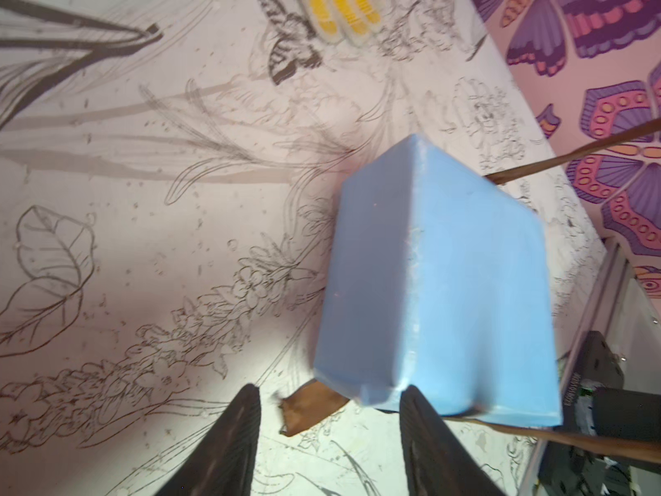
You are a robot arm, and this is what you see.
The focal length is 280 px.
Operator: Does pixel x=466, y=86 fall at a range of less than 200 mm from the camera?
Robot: no
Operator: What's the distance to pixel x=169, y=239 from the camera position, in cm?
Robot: That's 16.0 cm.
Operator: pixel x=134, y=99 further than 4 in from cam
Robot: yes
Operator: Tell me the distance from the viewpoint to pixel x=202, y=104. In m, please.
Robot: About 0.187 m from the camera.
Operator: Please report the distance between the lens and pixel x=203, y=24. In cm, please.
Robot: It's about 20.1 cm away.
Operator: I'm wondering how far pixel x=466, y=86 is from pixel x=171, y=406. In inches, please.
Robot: About 16.8 in.
